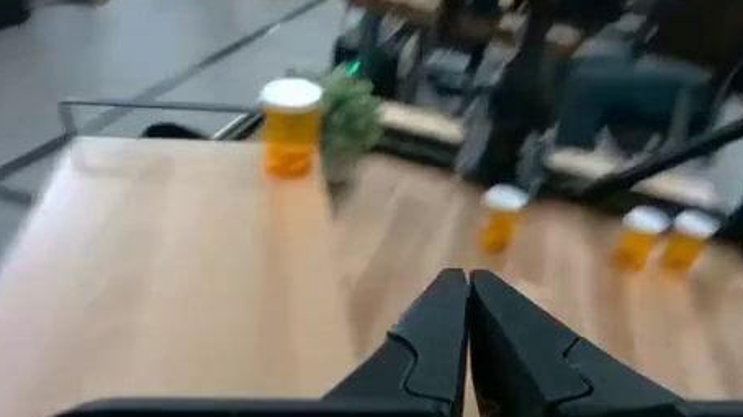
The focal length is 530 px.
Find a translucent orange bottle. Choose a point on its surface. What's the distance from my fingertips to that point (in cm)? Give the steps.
Where the fingertips would meet: at (475, 296), depth ~ 11.0 cm
Translucent orange bottle: at (290, 95), depth ~ 40.9 cm
Forward = object depth - fingertip depth = 40.9 - 11.0 = 29.9 cm
Right of the fingertips ~ -11.5 cm
Down from the fingertips ~ -10.3 cm
Distance = sqrt(forward**2 + right**2 + down**2) = sqrt(29.9**2 + (-11.5)**2 + (-10.3)**2) = 33.7 cm
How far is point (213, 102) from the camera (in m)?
2.64
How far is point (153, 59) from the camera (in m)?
2.96
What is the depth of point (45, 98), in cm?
241.8
